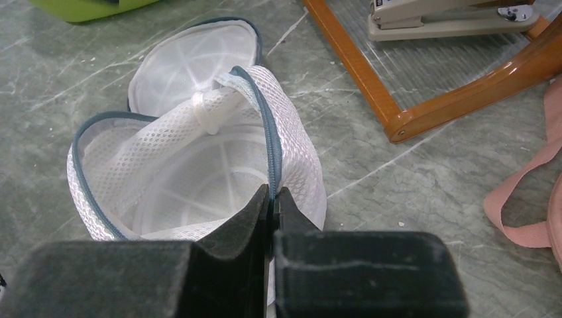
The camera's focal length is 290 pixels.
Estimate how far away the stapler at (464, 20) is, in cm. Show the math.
Real span ~ 15.5 cm
Opposite edges: (368, 20), (537, 20)
Span in the image = 537 - 368 = 169 px
Depth = focal length * real span / span in the image = 290 * 15.5 / 169 = 26.6 cm
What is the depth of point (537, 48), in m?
0.208
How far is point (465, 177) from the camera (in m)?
0.243
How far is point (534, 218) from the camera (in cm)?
22.3
